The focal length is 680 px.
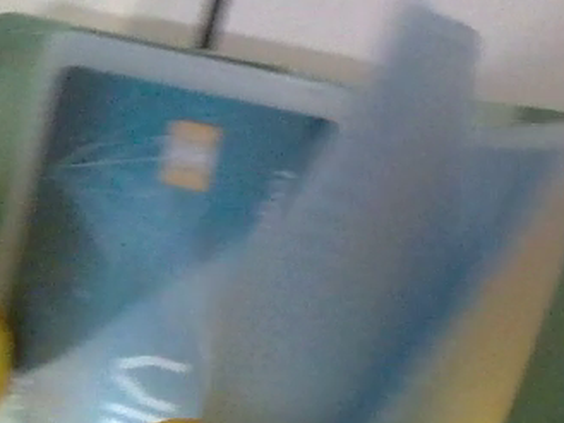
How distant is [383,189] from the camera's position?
100mm

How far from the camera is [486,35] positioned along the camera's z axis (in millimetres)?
117

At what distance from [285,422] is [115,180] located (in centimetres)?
5.2

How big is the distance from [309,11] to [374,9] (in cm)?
1.3

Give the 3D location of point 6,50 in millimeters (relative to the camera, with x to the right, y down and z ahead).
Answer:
(-52, -31, 137)

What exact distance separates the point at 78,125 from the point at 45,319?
0.113 ft

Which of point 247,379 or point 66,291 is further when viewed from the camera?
point 66,291

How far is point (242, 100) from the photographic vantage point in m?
0.118

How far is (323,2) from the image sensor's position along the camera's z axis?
12.7 cm

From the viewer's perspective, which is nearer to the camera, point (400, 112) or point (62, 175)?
point (400, 112)

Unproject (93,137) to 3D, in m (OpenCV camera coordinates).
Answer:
(-0.033, -0.013, 0.125)

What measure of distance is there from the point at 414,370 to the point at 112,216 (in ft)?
0.195

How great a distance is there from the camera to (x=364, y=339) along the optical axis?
0.316ft

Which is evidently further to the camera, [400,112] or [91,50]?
[91,50]

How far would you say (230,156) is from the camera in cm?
11.6

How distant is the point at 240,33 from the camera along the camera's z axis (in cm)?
13.2

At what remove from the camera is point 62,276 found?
0.406 ft

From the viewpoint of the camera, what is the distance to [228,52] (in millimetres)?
132

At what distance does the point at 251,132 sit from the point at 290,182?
0.038 feet

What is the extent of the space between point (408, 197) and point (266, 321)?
0.028m

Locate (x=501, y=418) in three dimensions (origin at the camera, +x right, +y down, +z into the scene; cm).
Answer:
(3.1, 2.9, 9.1)
